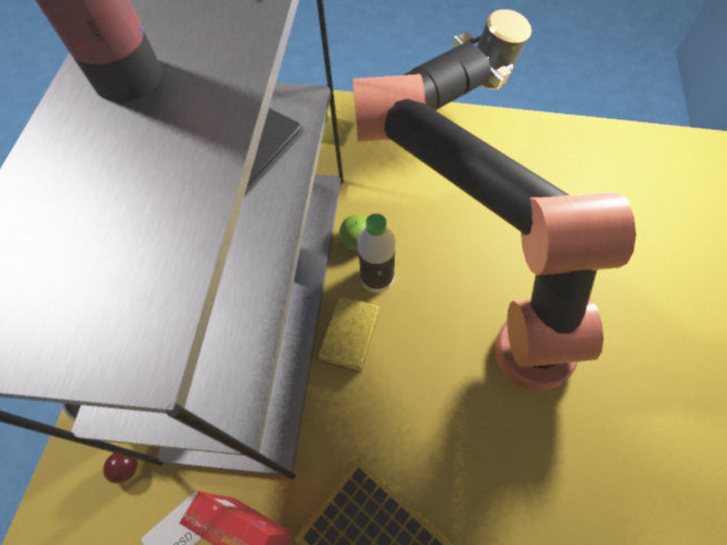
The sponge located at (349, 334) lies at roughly 0.777 m from the camera.
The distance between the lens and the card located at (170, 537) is 0.687 m.
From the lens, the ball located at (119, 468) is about 0.691 m away.
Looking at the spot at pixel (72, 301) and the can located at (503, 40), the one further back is the can located at (503, 40).
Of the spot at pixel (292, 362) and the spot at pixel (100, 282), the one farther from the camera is the spot at pixel (292, 362).
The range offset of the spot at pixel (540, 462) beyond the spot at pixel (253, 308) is 0.132 m.
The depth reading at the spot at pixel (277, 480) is 0.714 m.
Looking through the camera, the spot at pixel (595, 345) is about 0.648 m away.
